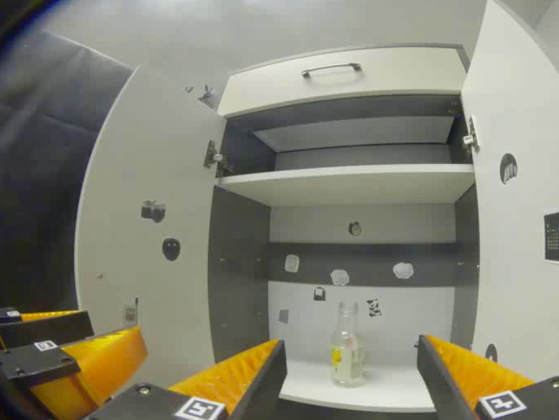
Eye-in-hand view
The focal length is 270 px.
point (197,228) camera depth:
47.6 cm
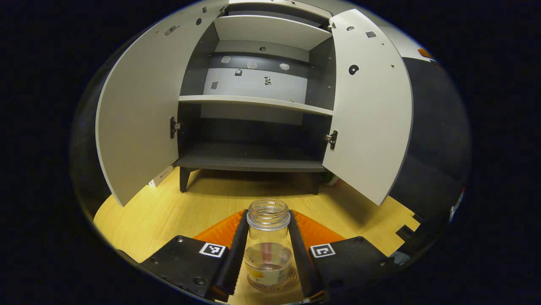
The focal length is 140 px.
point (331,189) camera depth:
53.0 cm
